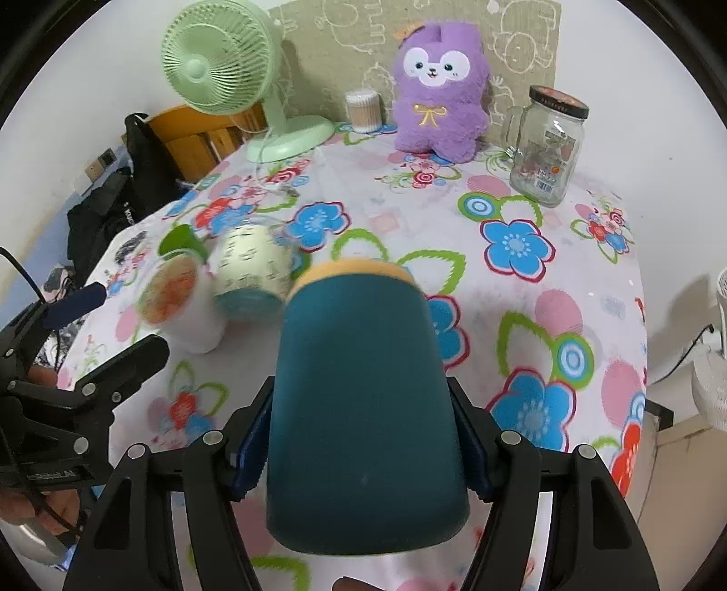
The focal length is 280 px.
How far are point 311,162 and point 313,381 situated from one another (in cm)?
39.7

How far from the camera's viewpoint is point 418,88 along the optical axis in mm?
274

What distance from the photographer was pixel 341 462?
0.209ft

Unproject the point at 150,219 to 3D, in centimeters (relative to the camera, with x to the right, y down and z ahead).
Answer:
(-58.5, -25.0, 58.2)

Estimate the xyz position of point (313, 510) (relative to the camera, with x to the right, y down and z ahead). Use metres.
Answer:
(-0.012, 0.050, 0.056)

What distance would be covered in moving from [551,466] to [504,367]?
5.54 inches

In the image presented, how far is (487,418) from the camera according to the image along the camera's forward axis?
0.264ft

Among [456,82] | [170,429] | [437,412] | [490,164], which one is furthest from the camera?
[490,164]

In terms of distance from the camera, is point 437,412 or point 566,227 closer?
point 437,412

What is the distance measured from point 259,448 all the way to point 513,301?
0.223m

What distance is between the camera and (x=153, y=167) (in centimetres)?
65.8

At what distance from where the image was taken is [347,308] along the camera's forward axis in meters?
0.092

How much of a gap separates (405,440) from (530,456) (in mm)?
37

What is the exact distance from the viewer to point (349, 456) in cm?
6.5

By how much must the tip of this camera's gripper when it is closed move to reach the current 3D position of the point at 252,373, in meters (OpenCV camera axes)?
(-0.092, 0.017, 0.088)

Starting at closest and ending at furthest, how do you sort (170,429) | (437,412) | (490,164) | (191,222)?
(437,412) < (170,429) < (490,164) < (191,222)

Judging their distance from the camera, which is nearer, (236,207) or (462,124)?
(462,124)

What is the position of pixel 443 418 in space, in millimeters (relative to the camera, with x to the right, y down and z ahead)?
(25, 33, 78)

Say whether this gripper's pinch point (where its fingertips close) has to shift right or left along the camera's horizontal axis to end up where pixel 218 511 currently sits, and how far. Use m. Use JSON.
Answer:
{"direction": "left", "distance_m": 0.033}

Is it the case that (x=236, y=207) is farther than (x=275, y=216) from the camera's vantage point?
Yes

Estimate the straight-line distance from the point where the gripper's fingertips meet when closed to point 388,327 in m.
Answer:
0.051

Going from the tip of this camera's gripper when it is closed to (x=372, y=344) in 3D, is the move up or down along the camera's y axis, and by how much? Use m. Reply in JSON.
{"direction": "up", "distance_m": 0.026}

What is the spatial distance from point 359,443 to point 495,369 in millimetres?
162

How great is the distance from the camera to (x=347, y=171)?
0.352 m

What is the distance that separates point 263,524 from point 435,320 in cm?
21.1

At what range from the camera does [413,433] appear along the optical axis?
7.0 cm

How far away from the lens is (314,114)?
471 millimetres
